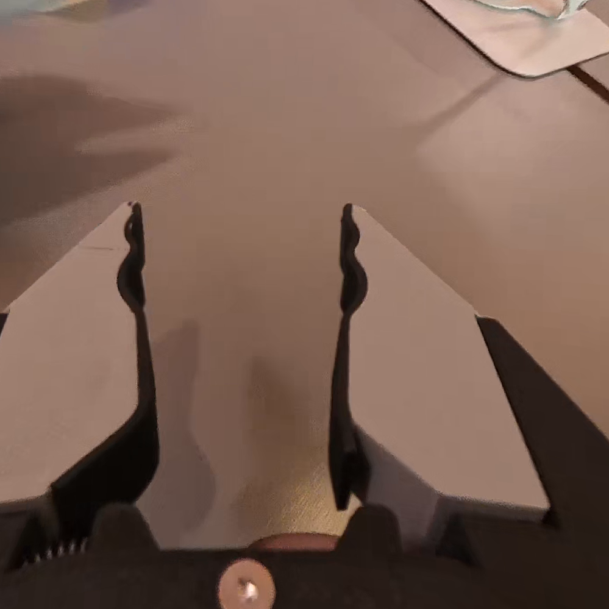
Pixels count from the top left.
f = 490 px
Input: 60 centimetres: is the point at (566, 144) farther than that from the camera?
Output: No.
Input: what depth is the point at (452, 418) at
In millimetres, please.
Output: 78 millimetres.
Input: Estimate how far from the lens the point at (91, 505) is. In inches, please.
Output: 2.6 inches.
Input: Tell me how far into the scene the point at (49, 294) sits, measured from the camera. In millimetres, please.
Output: 91 millimetres.
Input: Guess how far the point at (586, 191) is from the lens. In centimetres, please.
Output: 34.7 centimetres.
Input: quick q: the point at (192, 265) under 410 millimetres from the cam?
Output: Yes.
